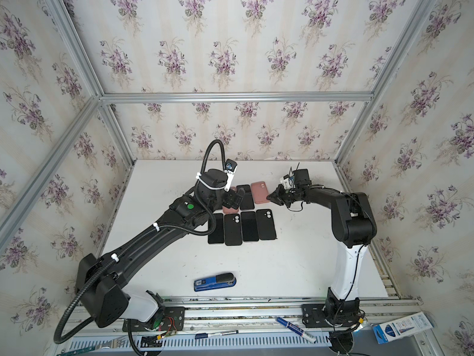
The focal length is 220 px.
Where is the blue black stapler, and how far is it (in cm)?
(221, 279), 78.3 cm
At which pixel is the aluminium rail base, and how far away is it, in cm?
(212, 311), 76.2 cm
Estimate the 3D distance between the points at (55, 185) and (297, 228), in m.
0.94
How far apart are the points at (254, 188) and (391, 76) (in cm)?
73.7
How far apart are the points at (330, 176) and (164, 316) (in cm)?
101.8
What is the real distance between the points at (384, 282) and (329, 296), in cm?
32.8
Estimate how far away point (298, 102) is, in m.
1.05
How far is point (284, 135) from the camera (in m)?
1.19
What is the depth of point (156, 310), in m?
0.62
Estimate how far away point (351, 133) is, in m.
1.14
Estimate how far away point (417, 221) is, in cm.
80.0
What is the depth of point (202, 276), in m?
0.83
